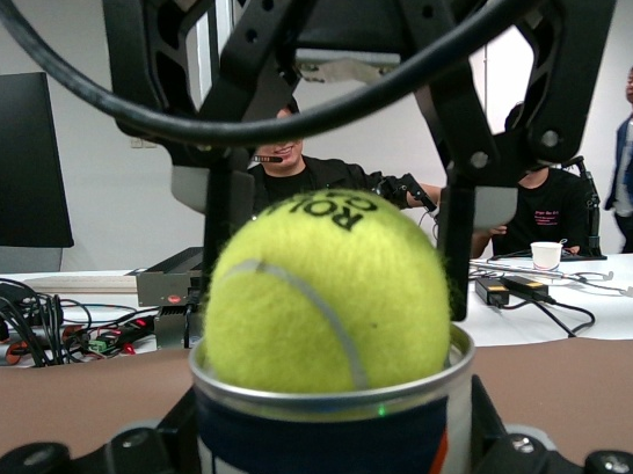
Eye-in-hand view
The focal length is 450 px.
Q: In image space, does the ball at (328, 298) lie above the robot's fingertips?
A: Yes.
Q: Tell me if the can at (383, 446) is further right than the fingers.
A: Yes.
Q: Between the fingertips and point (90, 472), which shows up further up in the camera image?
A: The fingertips.
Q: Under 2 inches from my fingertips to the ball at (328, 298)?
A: No.
